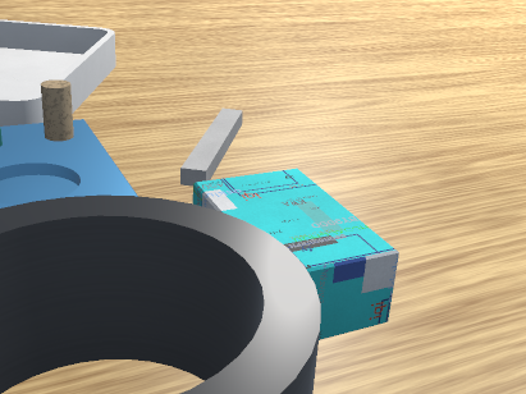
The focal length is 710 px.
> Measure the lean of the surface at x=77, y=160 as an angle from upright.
Roughly 90°.
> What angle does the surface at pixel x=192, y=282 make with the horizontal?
Roughly 90°.
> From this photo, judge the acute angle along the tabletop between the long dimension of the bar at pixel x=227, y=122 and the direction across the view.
Roughly 81°.
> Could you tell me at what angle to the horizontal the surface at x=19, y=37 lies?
Roughly 90°.
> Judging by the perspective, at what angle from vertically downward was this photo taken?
Roughly 64°.
